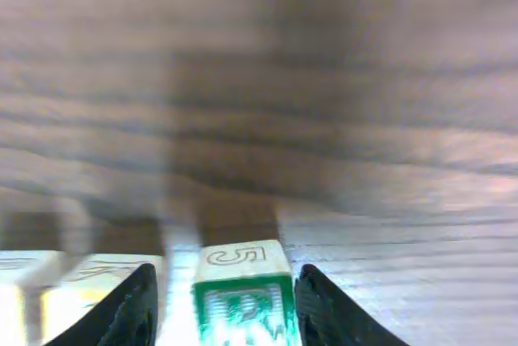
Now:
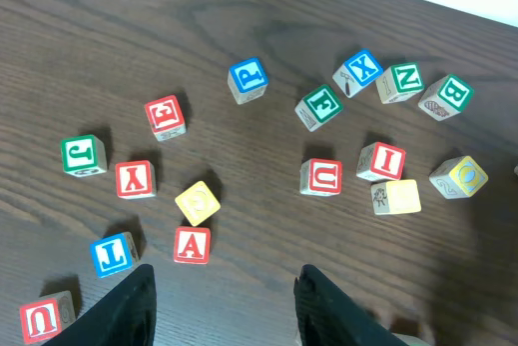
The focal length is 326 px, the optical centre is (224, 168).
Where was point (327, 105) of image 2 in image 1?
out of view
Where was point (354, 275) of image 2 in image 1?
[73, 129]
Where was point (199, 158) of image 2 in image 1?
out of view
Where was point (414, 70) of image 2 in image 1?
out of view
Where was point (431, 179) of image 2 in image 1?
out of view
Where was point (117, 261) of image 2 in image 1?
out of view
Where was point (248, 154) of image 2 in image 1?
out of view
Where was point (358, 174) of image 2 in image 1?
out of view
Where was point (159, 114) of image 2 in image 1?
out of view
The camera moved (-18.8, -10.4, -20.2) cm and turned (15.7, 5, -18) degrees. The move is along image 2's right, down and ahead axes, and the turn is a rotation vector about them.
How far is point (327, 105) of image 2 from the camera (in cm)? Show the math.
Match in image 1: out of view, so can't triangulate
Estimated depth: about 30.6 cm
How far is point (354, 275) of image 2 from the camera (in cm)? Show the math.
Match in image 1: (73, 129)
Lens distortion: small
Without the rotation = (73, 129) rotated by (-15.7, -5, 18) degrees = (46, 167)
Parallax in x = 46 - 354 = -308 px
Pixels from centre = 46 - 224 = -178 px
Depth = (focal length * move right - pixels from centre * move ahead) / parallax = (326 * (-18.8) - (-178) * (-20.2)) / (-308) = (-6128.8 - 3595.6) / (-308) = -9724.4 / (-308) = 31.6 cm
